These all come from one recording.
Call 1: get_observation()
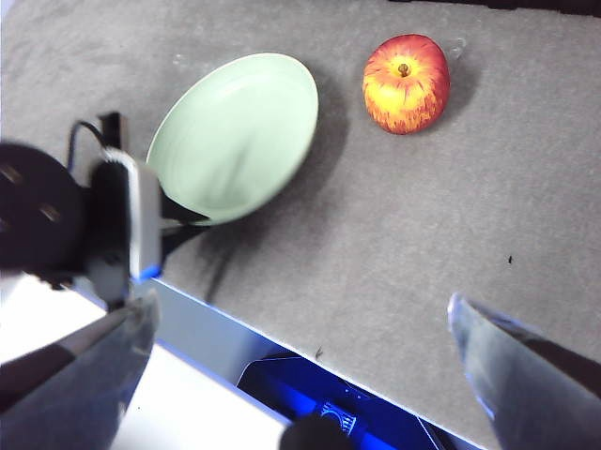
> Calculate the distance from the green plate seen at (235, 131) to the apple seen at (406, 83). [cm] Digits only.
20.0
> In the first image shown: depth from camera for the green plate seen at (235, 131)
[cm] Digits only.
45.2
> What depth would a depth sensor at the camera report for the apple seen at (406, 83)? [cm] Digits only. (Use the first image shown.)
32.0
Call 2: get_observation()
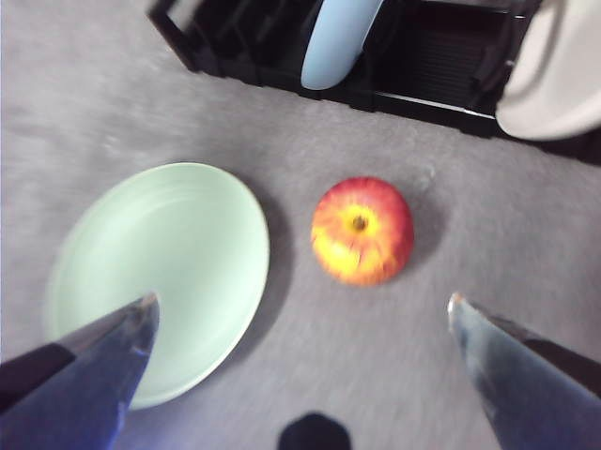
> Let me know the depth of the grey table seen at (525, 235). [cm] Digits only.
29.5
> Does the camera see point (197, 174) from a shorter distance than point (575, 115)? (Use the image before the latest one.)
no
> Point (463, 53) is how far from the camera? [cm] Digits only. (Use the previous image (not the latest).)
38.2
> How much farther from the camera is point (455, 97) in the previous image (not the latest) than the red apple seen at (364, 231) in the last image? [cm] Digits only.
10.4
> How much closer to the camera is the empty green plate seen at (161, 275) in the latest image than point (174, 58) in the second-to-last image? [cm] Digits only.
16.1
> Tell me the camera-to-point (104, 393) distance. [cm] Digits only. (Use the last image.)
10.0
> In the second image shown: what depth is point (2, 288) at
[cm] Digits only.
41.3
